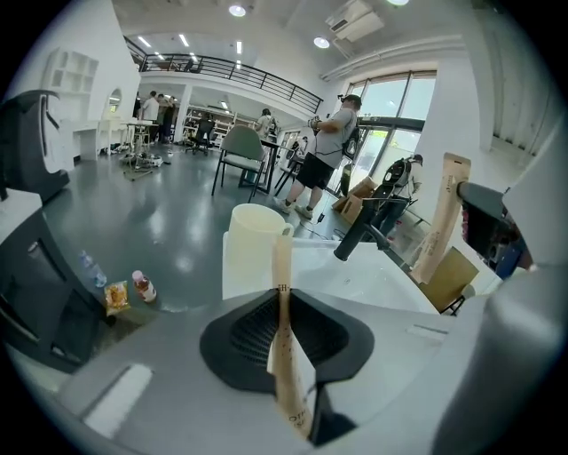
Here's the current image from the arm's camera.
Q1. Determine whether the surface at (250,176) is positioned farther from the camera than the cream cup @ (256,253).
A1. yes

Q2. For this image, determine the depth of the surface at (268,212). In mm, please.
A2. 230 mm

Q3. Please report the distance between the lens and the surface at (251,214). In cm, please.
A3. 22.0 cm

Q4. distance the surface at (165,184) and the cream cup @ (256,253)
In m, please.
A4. 1.833 m

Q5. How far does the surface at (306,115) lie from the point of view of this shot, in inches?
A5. 190.1 in

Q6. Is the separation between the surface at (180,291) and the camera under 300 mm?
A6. no

